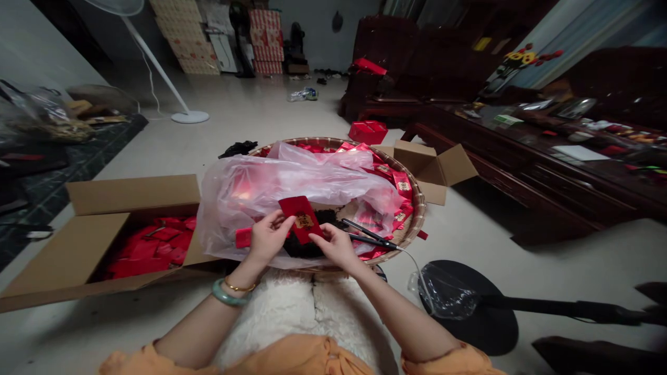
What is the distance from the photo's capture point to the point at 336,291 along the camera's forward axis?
40.1 cm

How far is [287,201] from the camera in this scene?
0.299 metres

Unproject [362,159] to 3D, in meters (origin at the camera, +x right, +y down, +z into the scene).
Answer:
(0.098, -0.128, 0.567)

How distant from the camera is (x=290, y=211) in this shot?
1.024ft

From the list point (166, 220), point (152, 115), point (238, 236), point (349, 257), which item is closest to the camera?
point (349, 257)

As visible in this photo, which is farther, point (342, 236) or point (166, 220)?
point (166, 220)

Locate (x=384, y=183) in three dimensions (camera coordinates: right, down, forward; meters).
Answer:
(0.144, -0.014, 0.472)

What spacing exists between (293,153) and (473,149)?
1.334 m

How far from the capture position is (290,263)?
34.4 cm

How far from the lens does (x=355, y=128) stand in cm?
159.1

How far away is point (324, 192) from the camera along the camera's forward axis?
396mm

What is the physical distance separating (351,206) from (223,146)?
148.5 cm

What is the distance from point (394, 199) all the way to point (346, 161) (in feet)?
0.721

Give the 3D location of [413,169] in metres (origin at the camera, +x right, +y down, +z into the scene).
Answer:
(0.561, -0.168, 1.193)

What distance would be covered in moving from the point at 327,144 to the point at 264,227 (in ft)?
1.960

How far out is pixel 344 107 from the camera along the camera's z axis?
2.028 meters

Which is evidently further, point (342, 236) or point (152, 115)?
point (152, 115)

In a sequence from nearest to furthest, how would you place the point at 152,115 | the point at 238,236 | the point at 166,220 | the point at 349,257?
the point at 349,257 < the point at 238,236 < the point at 166,220 < the point at 152,115

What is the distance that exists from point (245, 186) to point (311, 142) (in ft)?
1.633

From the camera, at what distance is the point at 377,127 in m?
1.662

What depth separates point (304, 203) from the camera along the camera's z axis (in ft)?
0.993

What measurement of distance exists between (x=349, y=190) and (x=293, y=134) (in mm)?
1666
